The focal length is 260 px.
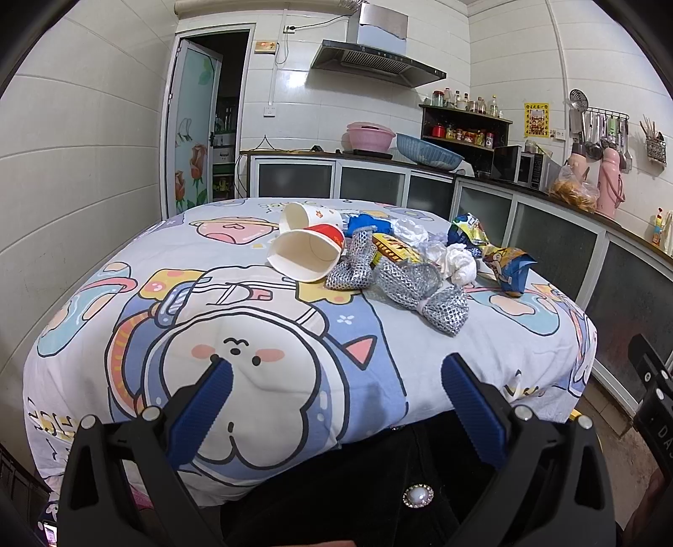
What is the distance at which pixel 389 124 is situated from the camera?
185.2cm

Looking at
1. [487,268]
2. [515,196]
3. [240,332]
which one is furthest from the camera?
[515,196]

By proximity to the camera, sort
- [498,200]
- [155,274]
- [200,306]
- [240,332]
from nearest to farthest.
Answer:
[240,332] → [200,306] → [155,274] → [498,200]

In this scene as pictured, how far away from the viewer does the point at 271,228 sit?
1.550 ft

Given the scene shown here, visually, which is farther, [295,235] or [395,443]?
[295,235]

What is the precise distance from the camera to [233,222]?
0.489m

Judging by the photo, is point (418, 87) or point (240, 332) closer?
point (240, 332)

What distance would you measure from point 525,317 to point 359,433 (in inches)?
9.70

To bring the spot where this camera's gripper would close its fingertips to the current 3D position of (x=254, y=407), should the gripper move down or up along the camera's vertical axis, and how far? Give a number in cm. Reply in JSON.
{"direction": "down", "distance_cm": 4.3}

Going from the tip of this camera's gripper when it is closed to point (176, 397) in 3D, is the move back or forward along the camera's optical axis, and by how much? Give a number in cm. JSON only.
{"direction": "back", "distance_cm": 5.9}

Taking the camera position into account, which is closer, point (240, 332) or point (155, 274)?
point (240, 332)

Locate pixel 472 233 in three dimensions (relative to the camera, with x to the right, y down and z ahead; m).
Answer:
(0.210, -0.084, 0.356)

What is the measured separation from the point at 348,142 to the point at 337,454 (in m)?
2.050

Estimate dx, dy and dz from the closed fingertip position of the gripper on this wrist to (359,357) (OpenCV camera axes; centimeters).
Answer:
(1.7, 1.8, 6.1)

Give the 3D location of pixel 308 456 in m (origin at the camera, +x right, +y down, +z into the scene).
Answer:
(-0.019, 0.113, 0.147)

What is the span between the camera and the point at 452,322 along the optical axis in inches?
8.56

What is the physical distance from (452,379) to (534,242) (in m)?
1.388

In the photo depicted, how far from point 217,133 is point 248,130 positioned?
97.4cm

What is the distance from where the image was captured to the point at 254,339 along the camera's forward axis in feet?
0.633

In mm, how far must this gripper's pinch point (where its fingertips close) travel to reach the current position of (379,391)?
64

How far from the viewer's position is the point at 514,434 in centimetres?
5.6

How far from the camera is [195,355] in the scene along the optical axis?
0.551 feet

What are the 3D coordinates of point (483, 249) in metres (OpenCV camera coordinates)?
(0.224, -0.058, 0.348)

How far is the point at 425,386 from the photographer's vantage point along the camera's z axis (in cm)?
17.8

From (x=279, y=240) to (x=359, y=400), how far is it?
20.2 cm

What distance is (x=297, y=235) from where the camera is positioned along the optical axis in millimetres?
289

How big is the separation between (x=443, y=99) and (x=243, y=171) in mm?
1842
